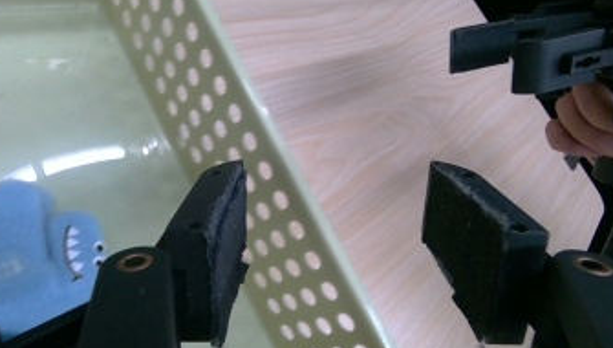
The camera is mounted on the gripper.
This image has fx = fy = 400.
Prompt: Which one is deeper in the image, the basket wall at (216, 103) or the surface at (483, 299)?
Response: basket wall at (216, 103)

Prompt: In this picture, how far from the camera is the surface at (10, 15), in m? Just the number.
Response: 0.208

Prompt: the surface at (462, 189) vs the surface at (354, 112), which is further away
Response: surface at (354, 112)

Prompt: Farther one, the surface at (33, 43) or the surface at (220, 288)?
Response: surface at (33, 43)

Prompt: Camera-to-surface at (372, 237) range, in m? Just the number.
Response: 0.296

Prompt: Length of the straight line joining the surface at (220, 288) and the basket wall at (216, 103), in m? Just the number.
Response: 0.130

